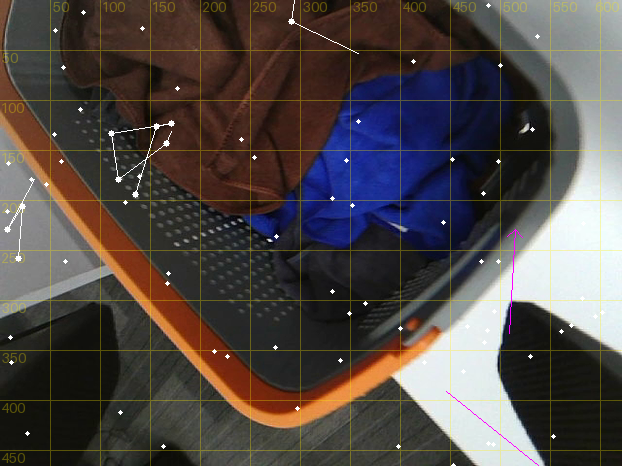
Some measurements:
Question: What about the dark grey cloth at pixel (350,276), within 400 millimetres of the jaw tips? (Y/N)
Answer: Y

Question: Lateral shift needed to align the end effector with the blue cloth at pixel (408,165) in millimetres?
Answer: 72 millimetres to the right

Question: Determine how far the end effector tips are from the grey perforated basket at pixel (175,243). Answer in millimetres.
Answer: 282 millimetres

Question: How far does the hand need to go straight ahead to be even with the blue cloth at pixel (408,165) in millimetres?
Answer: 218 millimetres

